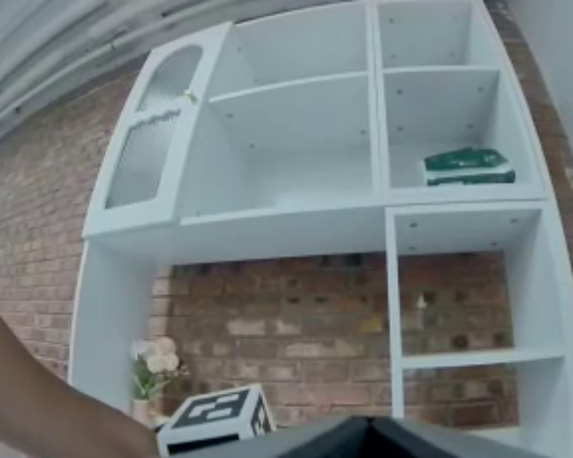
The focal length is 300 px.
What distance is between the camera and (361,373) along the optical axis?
2.249ft

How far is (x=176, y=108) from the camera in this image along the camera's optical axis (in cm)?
78.7

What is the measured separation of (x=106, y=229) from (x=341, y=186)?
60.3 centimetres

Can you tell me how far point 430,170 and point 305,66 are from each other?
0.688 metres

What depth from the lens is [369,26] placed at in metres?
0.706

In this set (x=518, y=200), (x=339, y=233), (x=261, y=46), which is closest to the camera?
(x=518, y=200)

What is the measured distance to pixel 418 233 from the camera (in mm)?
543

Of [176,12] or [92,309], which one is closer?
[92,309]

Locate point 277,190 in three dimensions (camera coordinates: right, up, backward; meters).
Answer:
(-0.028, 0.114, -0.900)

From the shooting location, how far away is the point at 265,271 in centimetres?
89.2

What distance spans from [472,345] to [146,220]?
816 mm

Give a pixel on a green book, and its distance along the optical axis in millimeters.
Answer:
[470, 164], 480 millimeters

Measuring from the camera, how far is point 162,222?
639 mm

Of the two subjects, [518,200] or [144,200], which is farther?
[144,200]

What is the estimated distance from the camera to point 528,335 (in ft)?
1.418

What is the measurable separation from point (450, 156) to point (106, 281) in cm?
87.2

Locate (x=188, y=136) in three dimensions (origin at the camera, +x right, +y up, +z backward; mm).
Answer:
(-234, 215, -714)

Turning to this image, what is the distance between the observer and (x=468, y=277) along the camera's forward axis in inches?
26.61
